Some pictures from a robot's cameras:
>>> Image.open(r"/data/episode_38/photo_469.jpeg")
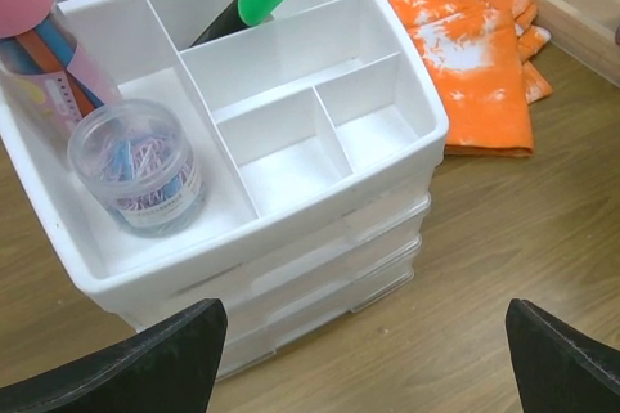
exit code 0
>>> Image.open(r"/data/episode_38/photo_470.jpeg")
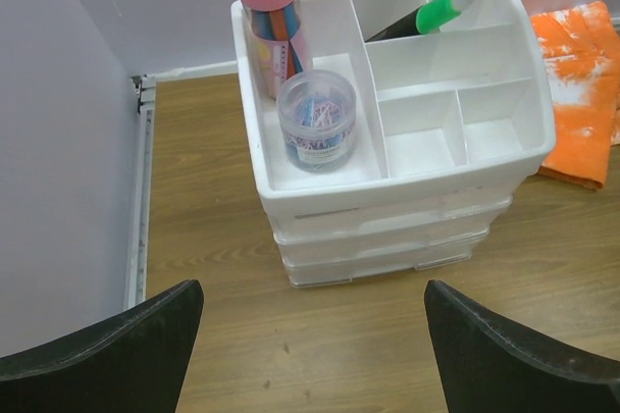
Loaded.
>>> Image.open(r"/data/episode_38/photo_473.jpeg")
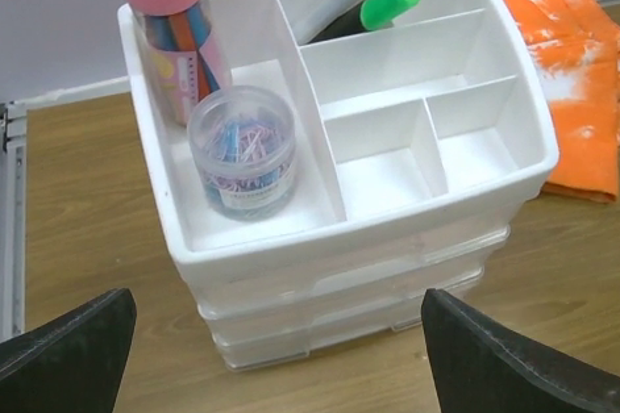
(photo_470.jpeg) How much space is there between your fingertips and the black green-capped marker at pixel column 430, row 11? 25.9 cm.
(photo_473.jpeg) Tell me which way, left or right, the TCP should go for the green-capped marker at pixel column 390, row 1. Right.
